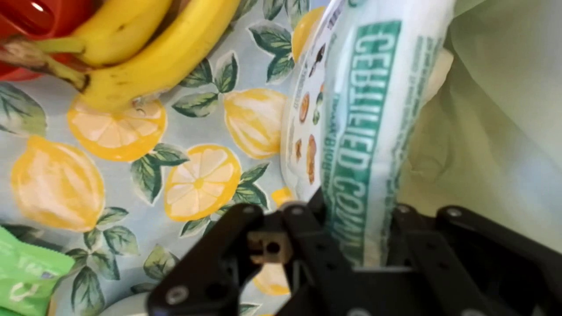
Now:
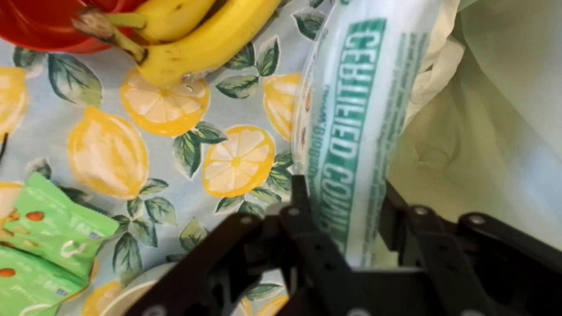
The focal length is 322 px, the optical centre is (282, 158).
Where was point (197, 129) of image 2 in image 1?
[155, 151]
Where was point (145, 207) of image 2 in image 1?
[104, 238]
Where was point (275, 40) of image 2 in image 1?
[231, 55]
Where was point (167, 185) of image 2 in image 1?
[126, 213]
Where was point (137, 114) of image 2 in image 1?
[88, 141]
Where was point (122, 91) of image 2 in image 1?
[69, 118]
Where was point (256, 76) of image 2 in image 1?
[215, 93]
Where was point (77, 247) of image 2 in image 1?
[29, 289]
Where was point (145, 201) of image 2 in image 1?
[104, 231]
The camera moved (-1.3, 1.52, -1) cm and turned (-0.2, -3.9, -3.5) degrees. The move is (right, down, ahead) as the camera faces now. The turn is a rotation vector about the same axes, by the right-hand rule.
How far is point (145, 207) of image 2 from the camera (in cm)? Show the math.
Same point in image 1: (104, 238)
Lens distortion: small
With the camera's turn undone = (104, 238) rotated by (0.2, 3.9, 3.5) degrees = (127, 224)
Parallax in x = 127 − 145 = -18 px
Pixels from centre = 127 − 282 = -155 px
Depth = (focal length × move right − pixels from centre × move ahead) ÷ parallax = (322 × (-1.3) − (-155) × (-1)) ÷ (-18) = (-418.6 − 155) ÷ (-18) = -573.6 ÷ (-18) = 31.9 cm
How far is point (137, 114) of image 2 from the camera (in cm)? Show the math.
Same point in image 1: (88, 141)
Lens distortion: small
With the camera's turn undone = (88, 141) rotated by (0.2, 3.9, 3.5) degrees = (118, 130)
Parallax in x = 118 − 137 = -19 px
Pixels from centre = 118 − 282 = -164 px
Depth = (focal length × move right − pixels from centre × move ahead) ÷ parallax = (322 × (-1.3) − (-164) × (-1)) ÷ (-19) = (-418.6 − 164) ÷ (-19) = -582.6 ÷ (-19) = 30.7 cm
